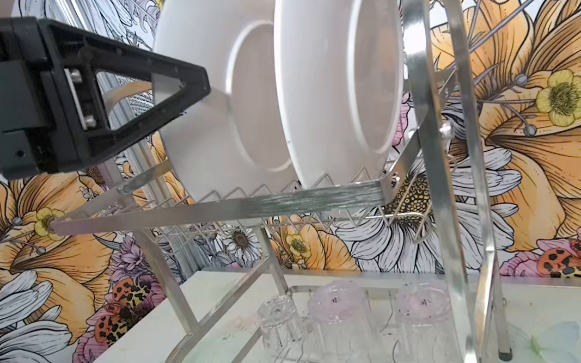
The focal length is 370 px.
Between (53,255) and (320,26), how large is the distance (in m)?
0.80

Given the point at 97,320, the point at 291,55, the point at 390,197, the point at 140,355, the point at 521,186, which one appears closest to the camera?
the point at 390,197

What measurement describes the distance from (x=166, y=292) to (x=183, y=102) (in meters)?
0.26

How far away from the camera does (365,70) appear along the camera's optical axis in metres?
0.23

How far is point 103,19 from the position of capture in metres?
0.85

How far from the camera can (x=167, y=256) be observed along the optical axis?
38.81 inches

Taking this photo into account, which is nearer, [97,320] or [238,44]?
[238,44]

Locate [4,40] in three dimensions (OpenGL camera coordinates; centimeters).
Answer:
(-12.1, 5.6, -18.1)

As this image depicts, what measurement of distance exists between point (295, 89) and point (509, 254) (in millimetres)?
525

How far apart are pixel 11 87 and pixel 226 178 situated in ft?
0.43

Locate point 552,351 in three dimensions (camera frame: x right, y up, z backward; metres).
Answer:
(0.320, -0.194, -0.396)

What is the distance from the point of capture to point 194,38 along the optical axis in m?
0.26

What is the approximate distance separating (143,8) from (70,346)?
651mm

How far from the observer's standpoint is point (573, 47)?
41.2 cm

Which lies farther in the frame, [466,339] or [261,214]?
[466,339]

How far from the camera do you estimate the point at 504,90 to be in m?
0.47

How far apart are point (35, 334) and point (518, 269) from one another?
891 millimetres

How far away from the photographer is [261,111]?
295 millimetres

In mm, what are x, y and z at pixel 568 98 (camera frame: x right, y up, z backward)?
(354, 98, -431)

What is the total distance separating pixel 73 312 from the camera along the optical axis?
80.5 centimetres

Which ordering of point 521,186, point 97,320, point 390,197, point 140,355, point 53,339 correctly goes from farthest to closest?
point 97,320 > point 53,339 > point 140,355 > point 521,186 > point 390,197

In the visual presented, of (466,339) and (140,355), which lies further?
(140,355)

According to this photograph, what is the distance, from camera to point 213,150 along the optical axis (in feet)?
0.88
